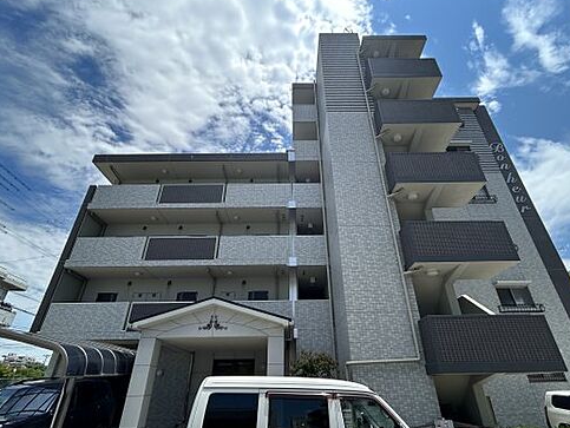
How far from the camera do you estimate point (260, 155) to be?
51.4ft

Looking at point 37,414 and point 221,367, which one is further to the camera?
point 221,367

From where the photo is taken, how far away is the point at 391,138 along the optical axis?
1183 cm

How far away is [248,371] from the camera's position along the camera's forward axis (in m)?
11.2

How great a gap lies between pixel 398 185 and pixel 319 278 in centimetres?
578

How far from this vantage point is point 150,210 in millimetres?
14403

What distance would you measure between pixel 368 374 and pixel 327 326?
3276 millimetres

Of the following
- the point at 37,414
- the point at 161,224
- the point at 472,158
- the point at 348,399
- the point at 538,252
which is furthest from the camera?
the point at 161,224

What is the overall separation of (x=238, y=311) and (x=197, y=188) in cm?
860

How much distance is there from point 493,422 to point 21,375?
147 feet

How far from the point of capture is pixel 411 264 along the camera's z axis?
8.55 m

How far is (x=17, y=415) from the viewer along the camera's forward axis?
5.83m

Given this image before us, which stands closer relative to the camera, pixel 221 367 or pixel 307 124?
pixel 221 367

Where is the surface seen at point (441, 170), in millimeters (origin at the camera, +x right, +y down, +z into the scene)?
(5496, -1515, 9885)

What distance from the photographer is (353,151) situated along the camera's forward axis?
11469 mm

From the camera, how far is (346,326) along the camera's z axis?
833 cm

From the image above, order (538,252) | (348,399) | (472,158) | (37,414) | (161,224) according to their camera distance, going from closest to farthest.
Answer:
(348,399) → (37,414) → (472,158) → (538,252) → (161,224)

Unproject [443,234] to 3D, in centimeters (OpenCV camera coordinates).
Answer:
(492, 63, 869)

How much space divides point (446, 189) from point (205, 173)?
12223mm

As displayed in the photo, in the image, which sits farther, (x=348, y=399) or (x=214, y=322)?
(x=214, y=322)

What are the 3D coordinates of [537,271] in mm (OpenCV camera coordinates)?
(10786, 2472, 11697)

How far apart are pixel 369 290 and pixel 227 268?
6597mm

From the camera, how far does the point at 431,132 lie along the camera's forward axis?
1147 cm
